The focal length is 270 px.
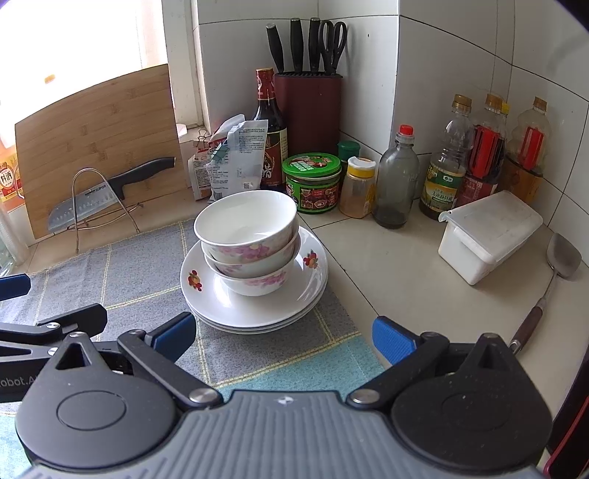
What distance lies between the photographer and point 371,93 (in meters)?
0.391

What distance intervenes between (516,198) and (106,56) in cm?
97.3

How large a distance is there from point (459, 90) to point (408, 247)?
0.312 m

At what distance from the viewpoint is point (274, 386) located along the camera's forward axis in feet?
0.840

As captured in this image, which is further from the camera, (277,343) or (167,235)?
(167,235)

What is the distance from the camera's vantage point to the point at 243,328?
0.264 m

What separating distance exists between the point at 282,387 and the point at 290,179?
32.7 cm

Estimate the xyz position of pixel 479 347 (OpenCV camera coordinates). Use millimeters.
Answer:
(65, 32, 71)

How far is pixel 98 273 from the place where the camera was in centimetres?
38.1

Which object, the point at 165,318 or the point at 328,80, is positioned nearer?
the point at 165,318

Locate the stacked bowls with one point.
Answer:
(247, 240)

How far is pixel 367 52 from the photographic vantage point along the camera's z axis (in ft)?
1.157

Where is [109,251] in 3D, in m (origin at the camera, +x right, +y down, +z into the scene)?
(-0.317, -0.001, 0.419)

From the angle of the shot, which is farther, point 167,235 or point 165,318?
point 167,235

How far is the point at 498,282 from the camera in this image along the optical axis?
33.8 cm

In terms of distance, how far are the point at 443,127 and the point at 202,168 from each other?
45.9 centimetres

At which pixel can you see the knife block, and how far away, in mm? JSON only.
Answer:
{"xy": [307, 107], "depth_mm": 451}

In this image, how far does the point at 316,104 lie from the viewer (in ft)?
1.469

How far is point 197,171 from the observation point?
1.626 feet
